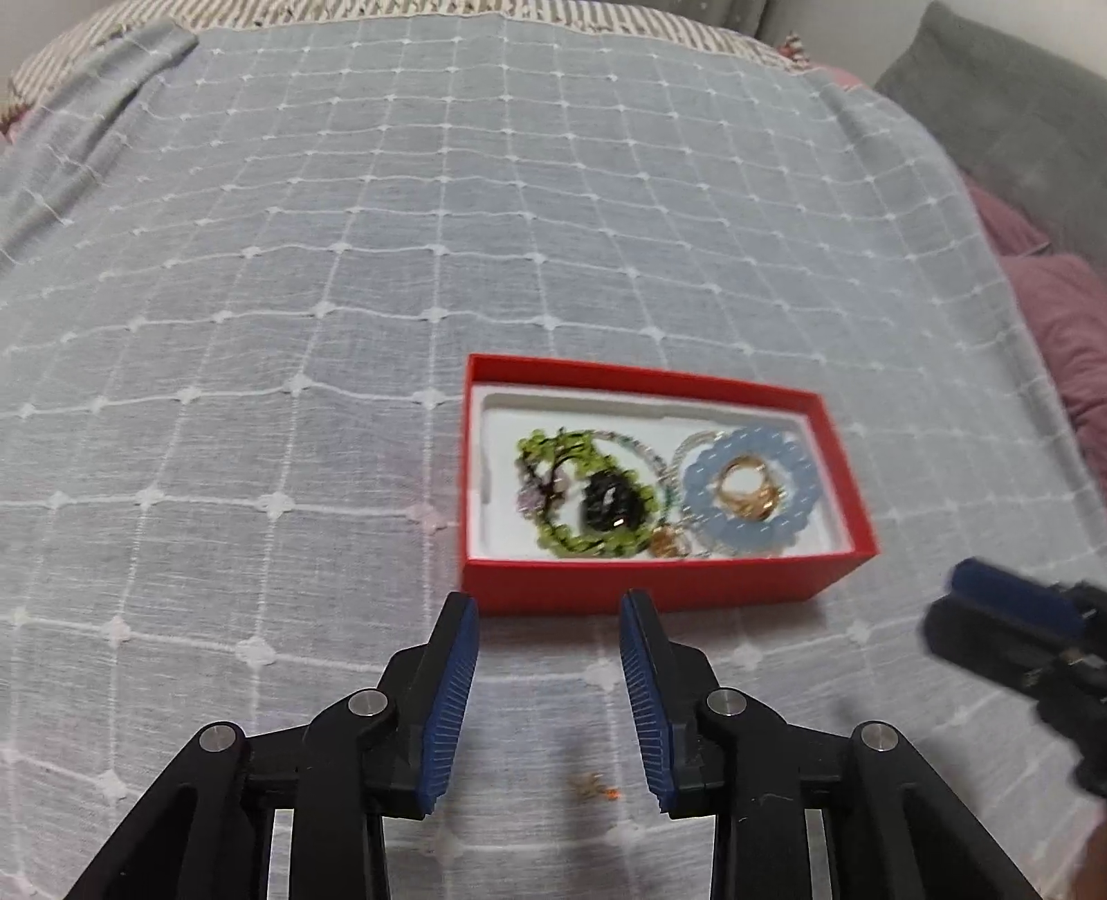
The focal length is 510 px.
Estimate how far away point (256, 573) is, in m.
0.19
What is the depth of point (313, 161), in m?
0.41
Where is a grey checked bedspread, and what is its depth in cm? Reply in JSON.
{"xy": [263, 245], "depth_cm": 32.0}
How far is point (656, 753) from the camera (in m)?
0.08
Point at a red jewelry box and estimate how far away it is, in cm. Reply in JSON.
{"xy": [509, 586], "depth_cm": 17.7}
